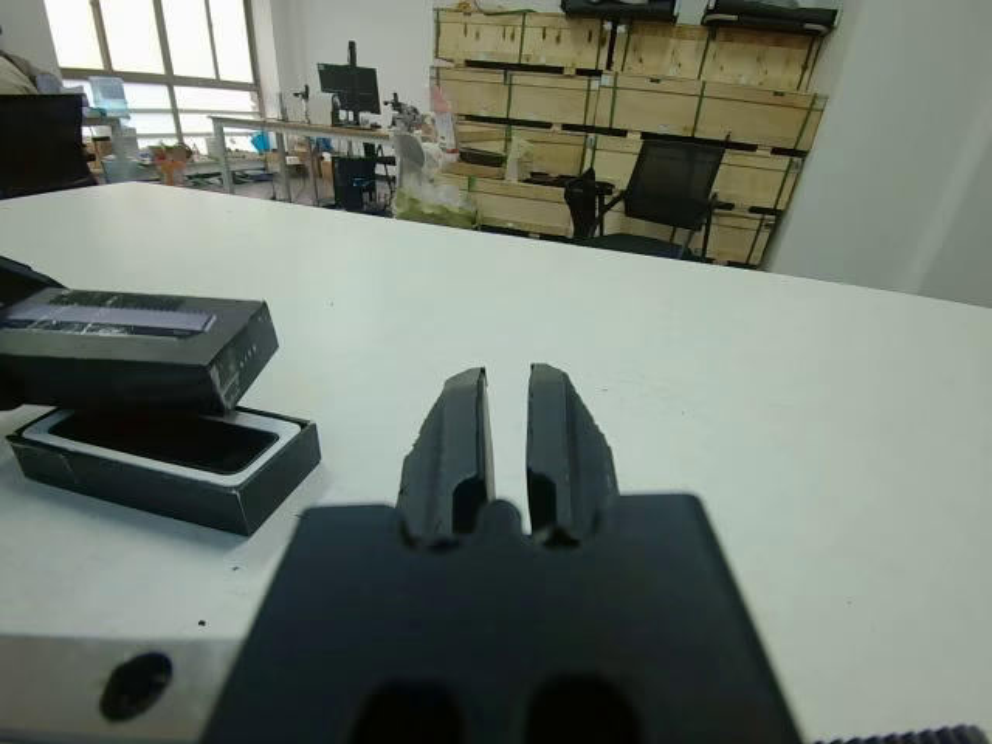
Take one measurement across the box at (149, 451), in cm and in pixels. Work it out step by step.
True span ≈ 10.9 cm
Edge pixels: (26, 426), (299, 483)
Span in pixels = √((299 − 26)² + (483 − 426)²) = 279 px
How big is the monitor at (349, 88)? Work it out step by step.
True span ≈ 41.7 cm
Edge pixels: (322, 85), (377, 91)
Span in pixels = √((377 − 322)² + (91 − 85)²) = 55 px
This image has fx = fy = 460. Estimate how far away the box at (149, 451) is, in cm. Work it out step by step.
Distance = focal length × true span / span in pixels = 460 × 10.9 / 279 = 18.0 cm
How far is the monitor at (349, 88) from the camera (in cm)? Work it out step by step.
Distance = focal length × true span / span in pixels = 460 × 41.7 / 55 = 348.8 cm
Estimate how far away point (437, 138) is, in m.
2.90
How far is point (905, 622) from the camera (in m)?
0.16
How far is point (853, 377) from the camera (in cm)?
35.4
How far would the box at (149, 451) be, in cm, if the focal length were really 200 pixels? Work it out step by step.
Distance = focal length × true span / span in pixels = 200 × 10.9 / 279 = 7.8 cm
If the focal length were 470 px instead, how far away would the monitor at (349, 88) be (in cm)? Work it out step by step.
Distance = focal length × true span / span in pixels = 470 × 41.7 / 55 = 356.3 cm
